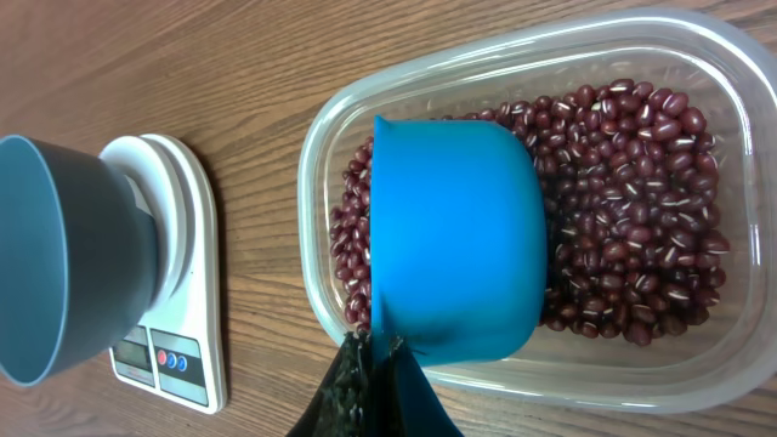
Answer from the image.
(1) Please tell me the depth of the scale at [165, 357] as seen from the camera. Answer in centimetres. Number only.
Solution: 32
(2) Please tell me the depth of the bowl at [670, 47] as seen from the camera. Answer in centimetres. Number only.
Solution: 11
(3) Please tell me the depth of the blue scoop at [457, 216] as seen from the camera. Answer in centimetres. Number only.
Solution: 10
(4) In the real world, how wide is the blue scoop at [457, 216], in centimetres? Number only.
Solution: 5
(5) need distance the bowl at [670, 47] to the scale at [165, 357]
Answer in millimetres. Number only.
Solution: 374
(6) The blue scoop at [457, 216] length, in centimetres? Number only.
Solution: 7
